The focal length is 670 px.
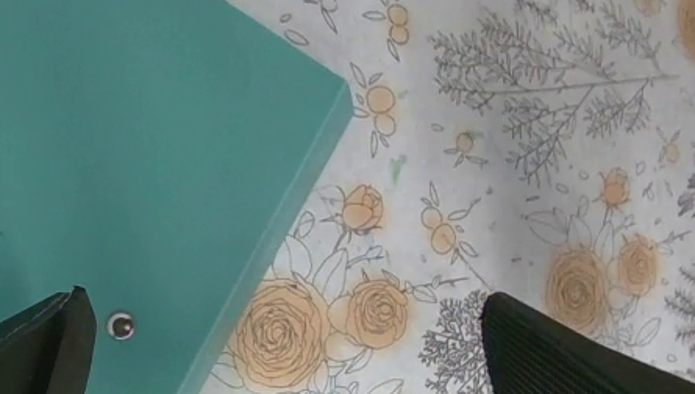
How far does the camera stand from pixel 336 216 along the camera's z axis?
0.822 feet

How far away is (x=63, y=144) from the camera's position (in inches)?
7.66

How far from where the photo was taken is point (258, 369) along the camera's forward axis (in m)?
0.229

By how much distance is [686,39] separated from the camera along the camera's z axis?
14.43 inches

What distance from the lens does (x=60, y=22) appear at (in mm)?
200

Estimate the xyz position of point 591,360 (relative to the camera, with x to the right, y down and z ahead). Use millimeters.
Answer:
(36, 24, 102)

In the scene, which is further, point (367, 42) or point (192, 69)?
point (367, 42)

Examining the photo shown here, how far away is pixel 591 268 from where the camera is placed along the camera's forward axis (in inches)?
12.35

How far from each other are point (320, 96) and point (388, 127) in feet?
0.141

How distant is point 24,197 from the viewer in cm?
18.8

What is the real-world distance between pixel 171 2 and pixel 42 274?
0.314 ft

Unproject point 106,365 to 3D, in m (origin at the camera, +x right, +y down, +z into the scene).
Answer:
(-0.070, 0.049, 0.189)

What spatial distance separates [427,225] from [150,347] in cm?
12.2

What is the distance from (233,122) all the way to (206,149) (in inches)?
0.51

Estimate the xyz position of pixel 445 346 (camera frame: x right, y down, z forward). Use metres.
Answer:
(0.038, 0.059, 0.269)

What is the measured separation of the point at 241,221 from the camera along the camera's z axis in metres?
0.213

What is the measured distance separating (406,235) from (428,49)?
78 millimetres

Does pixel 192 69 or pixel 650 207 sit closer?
pixel 192 69

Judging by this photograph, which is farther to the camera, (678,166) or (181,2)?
(678,166)

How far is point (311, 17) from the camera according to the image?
0.254m

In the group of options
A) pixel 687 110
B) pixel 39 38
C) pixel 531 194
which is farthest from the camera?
pixel 687 110

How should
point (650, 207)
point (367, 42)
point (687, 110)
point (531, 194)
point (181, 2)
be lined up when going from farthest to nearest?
point (687, 110) → point (650, 207) → point (531, 194) → point (367, 42) → point (181, 2)
